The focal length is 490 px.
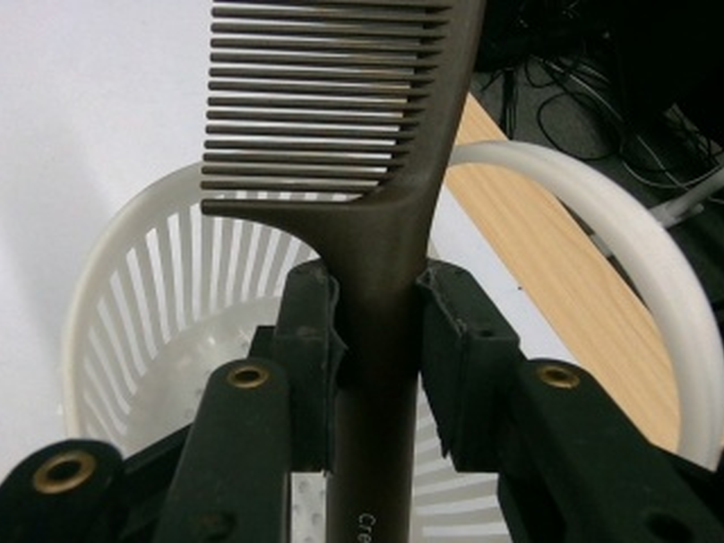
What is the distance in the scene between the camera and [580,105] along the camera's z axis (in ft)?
5.031

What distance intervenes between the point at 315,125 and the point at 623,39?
1.643m

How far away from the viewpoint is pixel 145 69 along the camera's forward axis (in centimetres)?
25.4

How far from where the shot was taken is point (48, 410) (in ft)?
0.539

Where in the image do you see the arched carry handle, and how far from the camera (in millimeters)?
(645, 261), 86 millimeters

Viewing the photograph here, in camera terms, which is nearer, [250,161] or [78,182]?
[250,161]

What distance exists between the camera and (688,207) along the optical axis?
4.443 ft

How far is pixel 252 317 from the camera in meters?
0.194

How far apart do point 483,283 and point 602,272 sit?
0.355 ft

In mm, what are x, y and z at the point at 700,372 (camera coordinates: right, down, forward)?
(54, 16, 81)

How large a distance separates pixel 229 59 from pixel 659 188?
5.378 feet

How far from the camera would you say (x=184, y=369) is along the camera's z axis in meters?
0.182

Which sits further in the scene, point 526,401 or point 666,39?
point 666,39

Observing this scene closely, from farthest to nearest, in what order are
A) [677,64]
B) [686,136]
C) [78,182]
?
[686,136] → [677,64] → [78,182]

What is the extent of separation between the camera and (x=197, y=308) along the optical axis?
0.187 meters

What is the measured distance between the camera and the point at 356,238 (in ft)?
0.259

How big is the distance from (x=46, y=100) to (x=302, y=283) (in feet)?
0.717

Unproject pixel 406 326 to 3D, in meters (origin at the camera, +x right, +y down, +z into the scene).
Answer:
(0.007, 0.009, 0.083)
